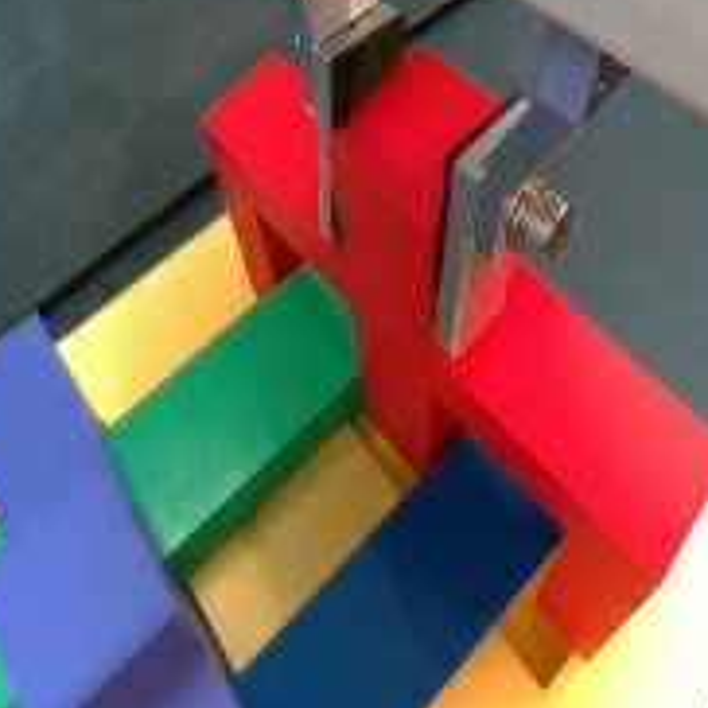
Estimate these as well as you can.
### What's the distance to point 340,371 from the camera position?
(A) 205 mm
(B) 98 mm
A

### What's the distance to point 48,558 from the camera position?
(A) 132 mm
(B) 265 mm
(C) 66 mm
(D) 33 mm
A

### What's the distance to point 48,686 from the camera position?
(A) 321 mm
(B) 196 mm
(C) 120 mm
C

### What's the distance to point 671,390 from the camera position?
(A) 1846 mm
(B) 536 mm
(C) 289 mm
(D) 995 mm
C

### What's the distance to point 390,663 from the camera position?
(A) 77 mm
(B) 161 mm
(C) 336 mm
B

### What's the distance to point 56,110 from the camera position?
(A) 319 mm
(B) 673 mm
A

